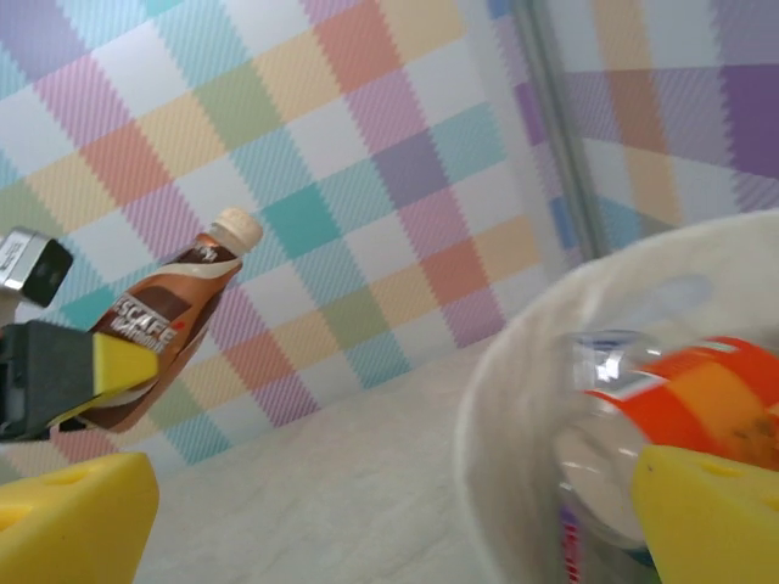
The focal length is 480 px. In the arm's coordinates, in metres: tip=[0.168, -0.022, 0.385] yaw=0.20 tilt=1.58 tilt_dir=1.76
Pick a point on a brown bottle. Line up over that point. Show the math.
Brown bottle: at (164, 319)
Spot straight below the gripper: below the picture
Offset right in the picture ≈ -0.158 m
Offset up in the picture ≈ 0.196 m
Picture right, in the arm's axes = (cos(yaw), sin(yaw)) = (cos(0.20), sin(0.20)) = (0.980, 0.199)
Picture up, in the arm's axes = (-sin(yaw), cos(yaw)) = (-0.199, 0.980)
Move = offset right × picture right + offset up × picture up = -0.158 × (0.980, 0.199) + 0.196 × (-0.199, 0.980) = (-0.194, 0.161) m
Goal = tip + move = (0.168, -0.022) + (-0.194, 0.161) = (-0.026, 0.139) m
Distance to move = √((-0.194)² + 0.161²) = 0.252 m
Lined up before moving (within 0.02 m)? 0.252 ≥ 0.02, so no
